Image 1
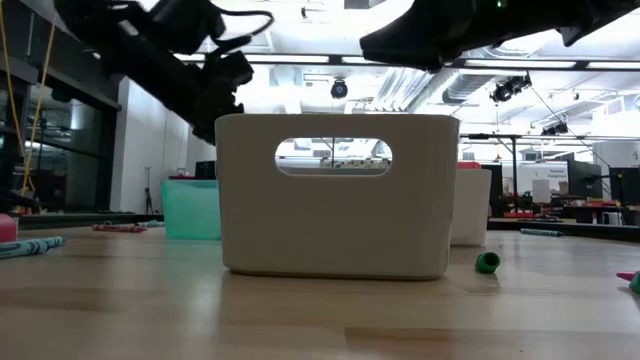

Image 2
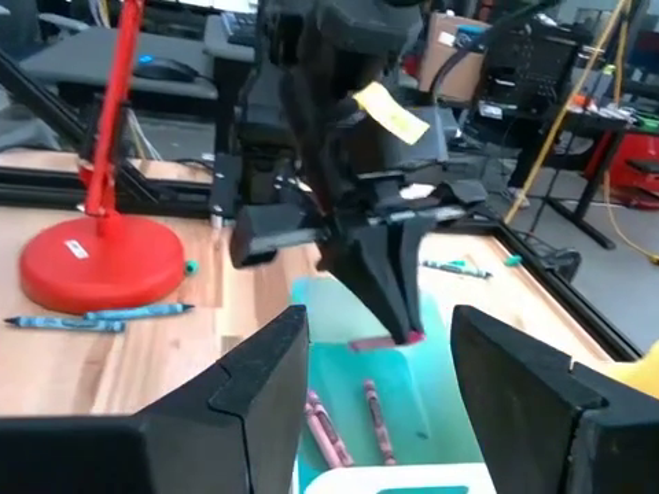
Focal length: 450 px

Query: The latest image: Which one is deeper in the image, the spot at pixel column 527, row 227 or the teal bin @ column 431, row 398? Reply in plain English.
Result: the spot at pixel column 527, row 227
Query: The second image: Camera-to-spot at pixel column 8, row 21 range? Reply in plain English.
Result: Somewhere near 2255 millimetres.
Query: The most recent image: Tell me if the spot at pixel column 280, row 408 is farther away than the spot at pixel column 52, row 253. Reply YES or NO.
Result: NO
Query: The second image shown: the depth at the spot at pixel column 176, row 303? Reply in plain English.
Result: That's 422 millimetres.
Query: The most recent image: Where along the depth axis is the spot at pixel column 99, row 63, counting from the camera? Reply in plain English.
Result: That's 936 millimetres.
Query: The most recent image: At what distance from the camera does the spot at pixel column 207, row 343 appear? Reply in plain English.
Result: The depth is 393 millimetres.
